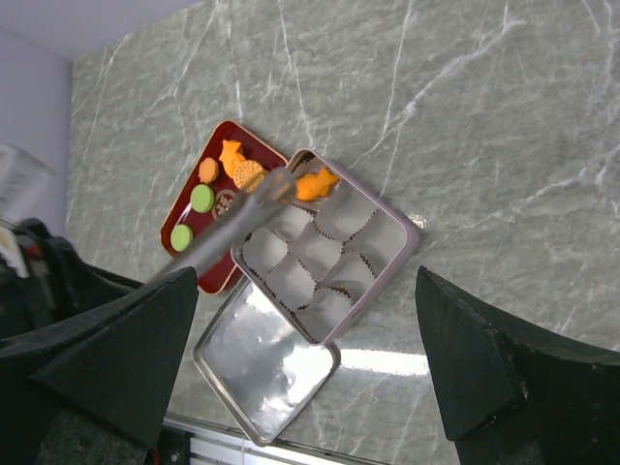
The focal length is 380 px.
Depth to the spot at pixel (366, 301), please. Use a full sentence. Along the camera's viewing axis, the spot at pixel (366, 301) is 0.455 m out.
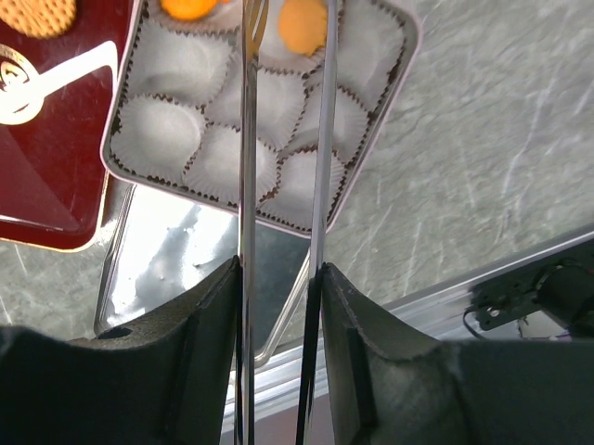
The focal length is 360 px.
Depth to the spot at pixel (468, 286), please. Use a full sentence. Along the camera's viewing axis, the spot at pixel (468, 286) is 0.427 m out.
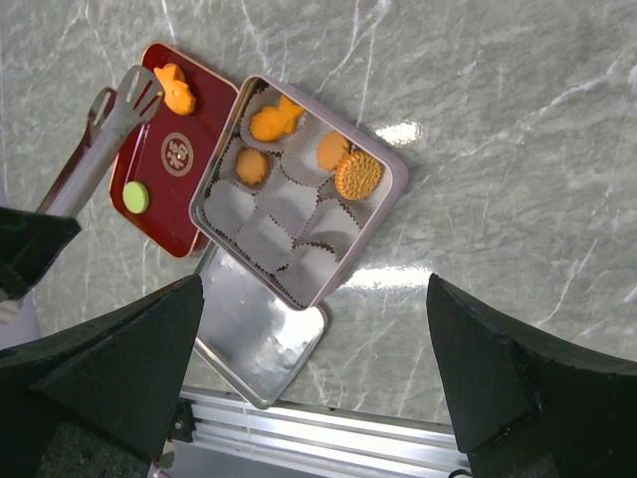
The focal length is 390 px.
Depth to the spot at pixel (310, 228), please. Use a full sentence. Along the camera's viewing axis, the spot at pixel (310, 228) is 0.411 m out.
